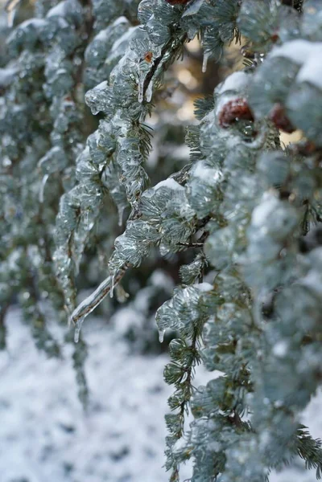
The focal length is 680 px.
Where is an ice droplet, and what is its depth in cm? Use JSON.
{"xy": [141, 87], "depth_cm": 84.4}
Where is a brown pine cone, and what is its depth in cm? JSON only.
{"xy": [234, 112], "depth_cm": 74.1}
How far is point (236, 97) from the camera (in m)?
0.741
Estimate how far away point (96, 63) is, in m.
1.147
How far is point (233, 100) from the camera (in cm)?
74.0
